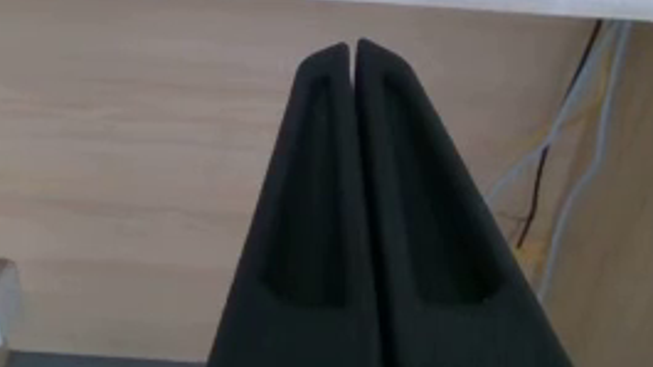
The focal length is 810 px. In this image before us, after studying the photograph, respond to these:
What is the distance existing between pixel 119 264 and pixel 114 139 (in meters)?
0.244

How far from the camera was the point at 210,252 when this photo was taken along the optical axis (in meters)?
1.130

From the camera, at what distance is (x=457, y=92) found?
0.931m

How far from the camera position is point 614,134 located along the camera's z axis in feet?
2.823

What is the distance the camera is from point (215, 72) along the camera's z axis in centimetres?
91.0

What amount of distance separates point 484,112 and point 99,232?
1.777 ft

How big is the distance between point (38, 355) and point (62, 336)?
0.151 ft

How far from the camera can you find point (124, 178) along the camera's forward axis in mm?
1028

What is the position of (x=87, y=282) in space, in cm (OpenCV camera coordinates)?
(-35.1, 14.2, 117.9)

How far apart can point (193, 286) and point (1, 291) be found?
0.268 m

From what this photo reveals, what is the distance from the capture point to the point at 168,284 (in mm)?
1179

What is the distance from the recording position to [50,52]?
0.889 meters

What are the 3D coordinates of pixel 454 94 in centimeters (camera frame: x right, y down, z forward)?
(14.7, -10.4, 93.1)

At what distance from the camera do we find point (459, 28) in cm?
86.9

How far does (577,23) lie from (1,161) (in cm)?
71.6

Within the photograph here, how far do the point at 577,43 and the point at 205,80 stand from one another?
1.374ft

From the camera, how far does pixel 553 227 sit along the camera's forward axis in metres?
1.014

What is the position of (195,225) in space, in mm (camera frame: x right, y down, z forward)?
(-179, 55, 1093)
